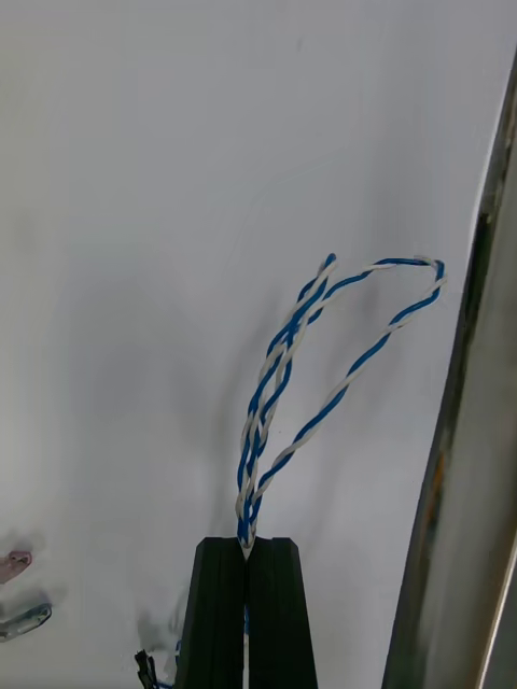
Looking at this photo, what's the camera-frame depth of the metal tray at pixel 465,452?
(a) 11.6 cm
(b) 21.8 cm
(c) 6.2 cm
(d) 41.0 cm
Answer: a
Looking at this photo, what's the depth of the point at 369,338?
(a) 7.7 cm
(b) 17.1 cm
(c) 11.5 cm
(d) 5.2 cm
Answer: c
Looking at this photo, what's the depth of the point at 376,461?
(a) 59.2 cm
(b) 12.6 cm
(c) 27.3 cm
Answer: b
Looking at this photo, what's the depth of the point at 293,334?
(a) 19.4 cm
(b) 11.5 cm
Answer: b
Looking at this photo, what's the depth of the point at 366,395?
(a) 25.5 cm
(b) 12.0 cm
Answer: b
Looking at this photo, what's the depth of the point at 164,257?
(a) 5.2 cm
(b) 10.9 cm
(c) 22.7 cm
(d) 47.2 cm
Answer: b
